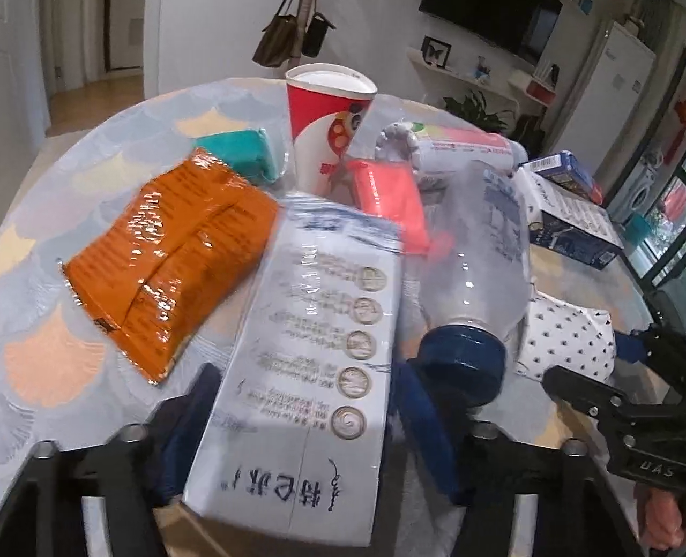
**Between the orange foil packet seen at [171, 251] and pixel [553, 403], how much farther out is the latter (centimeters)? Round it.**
2 cm.

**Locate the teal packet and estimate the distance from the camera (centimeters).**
[243, 155], 18 cm

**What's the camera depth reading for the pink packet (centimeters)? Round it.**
18 cm.

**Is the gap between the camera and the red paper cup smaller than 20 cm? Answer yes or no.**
Yes.

